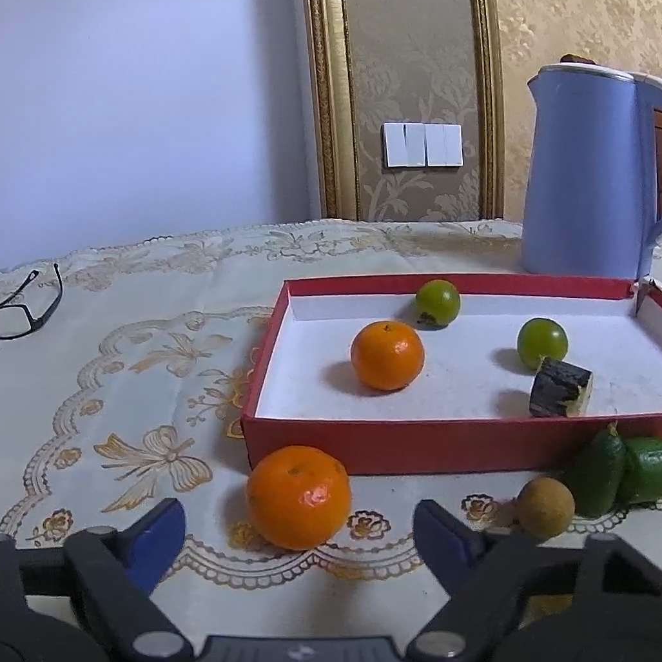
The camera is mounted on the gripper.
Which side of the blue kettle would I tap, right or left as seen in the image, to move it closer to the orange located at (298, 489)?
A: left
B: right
B

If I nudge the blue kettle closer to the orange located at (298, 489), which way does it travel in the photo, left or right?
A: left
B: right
A

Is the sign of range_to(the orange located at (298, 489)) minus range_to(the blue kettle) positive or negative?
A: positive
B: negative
B

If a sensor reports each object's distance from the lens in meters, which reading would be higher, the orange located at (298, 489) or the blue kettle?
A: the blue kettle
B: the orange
A

